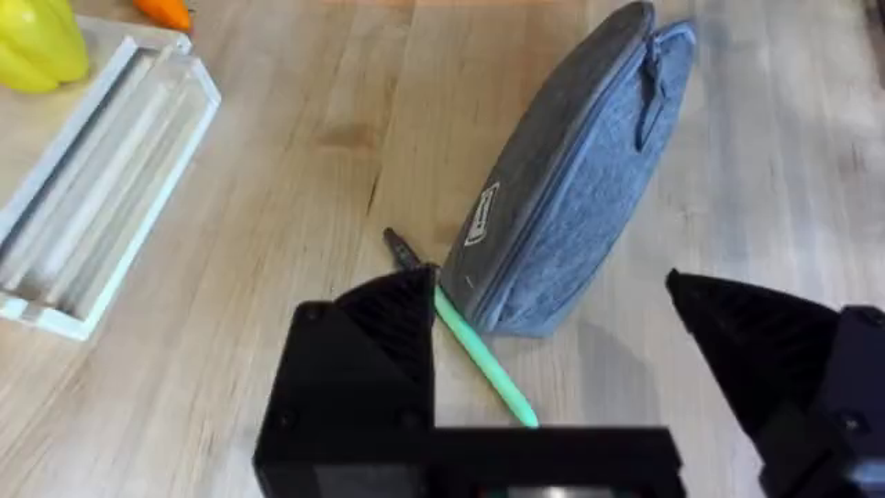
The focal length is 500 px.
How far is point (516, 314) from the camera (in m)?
0.259
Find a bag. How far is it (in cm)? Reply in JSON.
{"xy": [578, 157], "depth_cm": 24.4}
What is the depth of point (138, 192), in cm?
32.2
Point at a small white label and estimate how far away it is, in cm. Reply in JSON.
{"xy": [477, 230], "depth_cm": 28.0}
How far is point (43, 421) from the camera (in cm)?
27.7
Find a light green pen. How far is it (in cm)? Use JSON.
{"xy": [404, 255], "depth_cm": 31.6}
